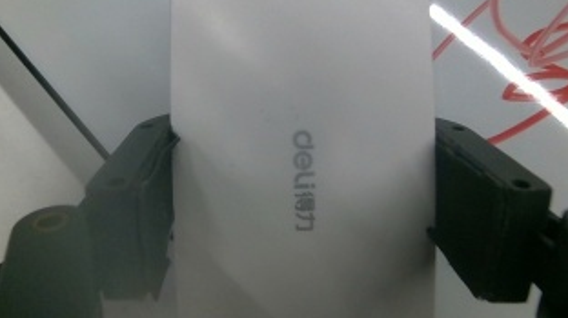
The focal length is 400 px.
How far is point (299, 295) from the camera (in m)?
0.09
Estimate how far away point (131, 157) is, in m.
0.08
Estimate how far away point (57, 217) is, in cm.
6.6
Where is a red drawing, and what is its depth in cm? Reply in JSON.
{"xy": [541, 49], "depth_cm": 11.4}
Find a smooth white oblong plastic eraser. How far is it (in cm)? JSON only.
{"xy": [303, 84], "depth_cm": 8.7}
